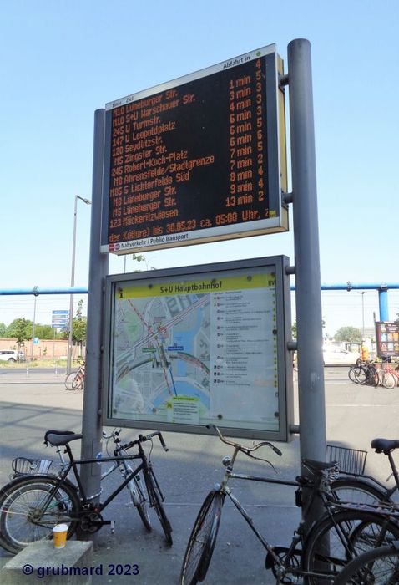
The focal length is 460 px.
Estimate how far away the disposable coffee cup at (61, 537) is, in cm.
297.1
